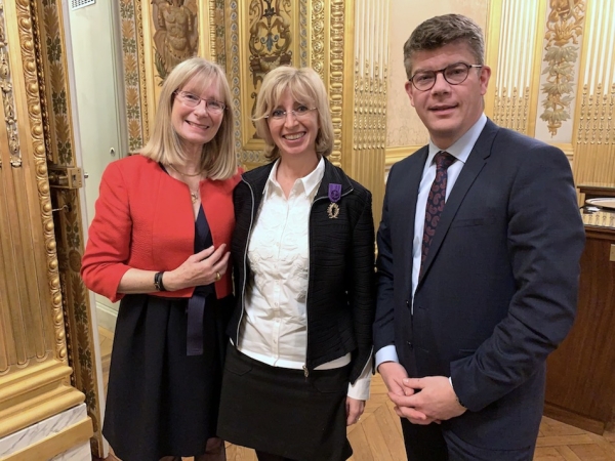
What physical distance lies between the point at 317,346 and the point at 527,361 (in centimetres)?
60

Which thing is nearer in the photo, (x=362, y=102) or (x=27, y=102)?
(x=27, y=102)

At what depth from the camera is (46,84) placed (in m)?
2.07

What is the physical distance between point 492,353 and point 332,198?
0.63m

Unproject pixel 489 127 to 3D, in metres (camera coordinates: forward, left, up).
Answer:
(1.20, -0.47, 0.26)

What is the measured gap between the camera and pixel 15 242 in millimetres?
1892

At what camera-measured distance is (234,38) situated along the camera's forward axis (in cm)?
337

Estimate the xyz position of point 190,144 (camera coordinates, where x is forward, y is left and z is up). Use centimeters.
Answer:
(160, 40, 29)

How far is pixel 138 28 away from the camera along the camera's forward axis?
130 inches

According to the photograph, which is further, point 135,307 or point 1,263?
point 1,263

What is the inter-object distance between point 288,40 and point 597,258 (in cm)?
224

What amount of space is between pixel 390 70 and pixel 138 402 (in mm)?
3115

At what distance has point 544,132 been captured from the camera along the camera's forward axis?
6113mm

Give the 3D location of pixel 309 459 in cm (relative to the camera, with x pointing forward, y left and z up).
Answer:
(152, 0, -74)

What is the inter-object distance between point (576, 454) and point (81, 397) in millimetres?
2483

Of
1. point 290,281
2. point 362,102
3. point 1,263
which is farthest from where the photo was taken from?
point 362,102

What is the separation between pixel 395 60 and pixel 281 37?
1.15m

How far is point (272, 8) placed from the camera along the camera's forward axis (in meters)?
3.08

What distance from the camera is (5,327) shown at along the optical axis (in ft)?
6.23

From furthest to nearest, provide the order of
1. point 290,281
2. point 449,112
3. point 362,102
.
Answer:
1. point 362,102
2. point 290,281
3. point 449,112

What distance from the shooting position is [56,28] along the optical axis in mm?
2031

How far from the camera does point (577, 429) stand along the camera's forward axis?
2660 millimetres

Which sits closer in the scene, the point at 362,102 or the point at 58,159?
the point at 58,159
